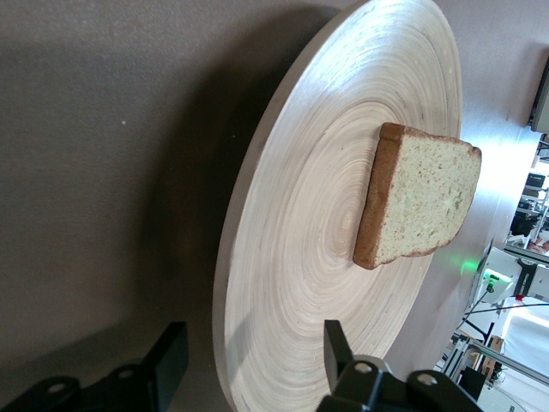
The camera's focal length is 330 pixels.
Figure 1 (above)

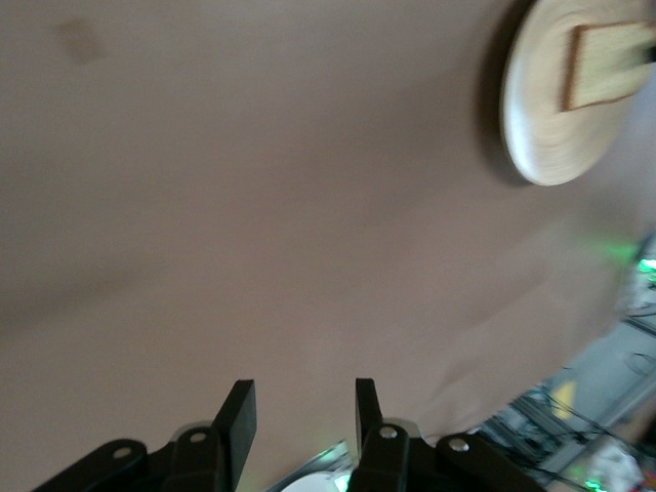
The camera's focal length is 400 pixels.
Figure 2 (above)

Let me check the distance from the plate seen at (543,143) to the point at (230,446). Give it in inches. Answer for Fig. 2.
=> Roughly 26.4 in
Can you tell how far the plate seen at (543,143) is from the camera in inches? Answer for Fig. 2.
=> Roughly 24.8 in
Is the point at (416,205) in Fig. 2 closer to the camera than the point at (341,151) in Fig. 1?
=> No
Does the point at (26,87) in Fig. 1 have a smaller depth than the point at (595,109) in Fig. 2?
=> Yes
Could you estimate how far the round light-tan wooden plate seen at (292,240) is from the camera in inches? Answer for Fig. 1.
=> Roughly 7.8 in
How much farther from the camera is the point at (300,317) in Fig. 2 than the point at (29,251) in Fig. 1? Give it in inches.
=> 16.5 in
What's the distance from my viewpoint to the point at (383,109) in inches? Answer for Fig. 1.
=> Roughly 9.4 in
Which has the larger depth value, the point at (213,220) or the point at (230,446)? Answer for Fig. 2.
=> The point at (213,220)
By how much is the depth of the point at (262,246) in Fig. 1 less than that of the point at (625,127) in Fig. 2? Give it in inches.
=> 21.9 in
